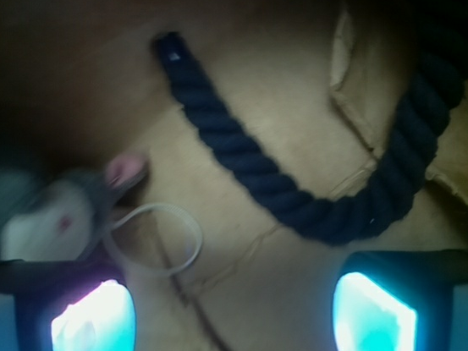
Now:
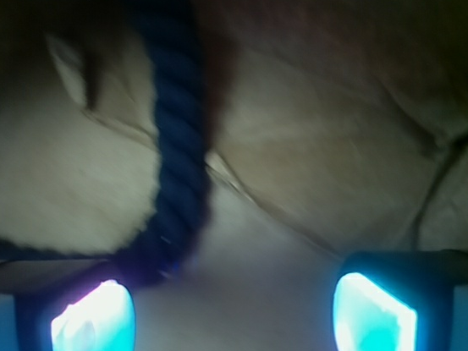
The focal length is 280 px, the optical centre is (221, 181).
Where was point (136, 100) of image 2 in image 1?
[367, 91]
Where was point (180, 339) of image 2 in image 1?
[321, 303]
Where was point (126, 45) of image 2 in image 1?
[375, 38]
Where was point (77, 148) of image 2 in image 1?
[292, 110]
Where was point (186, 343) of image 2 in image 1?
[324, 308]
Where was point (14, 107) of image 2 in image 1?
[246, 49]
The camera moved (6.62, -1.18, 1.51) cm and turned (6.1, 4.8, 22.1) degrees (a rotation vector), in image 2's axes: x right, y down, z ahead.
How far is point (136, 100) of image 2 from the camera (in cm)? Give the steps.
Match in image 1: (367, 91)
Lens distortion: small
Corrected for the turn = (367, 91) rotated by (-6.1, -4.8, -22.1) degrees = (299, 84)
Parallax in x = 299 − 136 = 163 px
Pixels from centre = 299 − 221 = 78 px
Depth = (focal length × move right − pixels from centre × move ahead) ÷ parallax = (280 × 6.62 − 78 × 1.51) ÷ 163 = (1853.6 − 117.78) ÷ 163 = 1735.82 ÷ 163 = 10.6 cm
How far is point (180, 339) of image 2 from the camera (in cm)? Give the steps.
Match in image 1: (321, 303)
Lens distortion: small
Corrected for the turn = (321, 303) rotated by (-6.1, -4.8, -22.1) degrees = (344, 291)
Parallax in x = 344 − 180 = 164 px
Pixels from centre = 344 − 221 = 123 px
Depth = (focal length × move right − pixels from centre × move ahead) ÷ parallax = (280 × 6.62 − 123 × 1.51) ÷ 164 = (1853.6 − 185.73) ÷ 164 = 1667.87 ÷ 164 = 10.2 cm
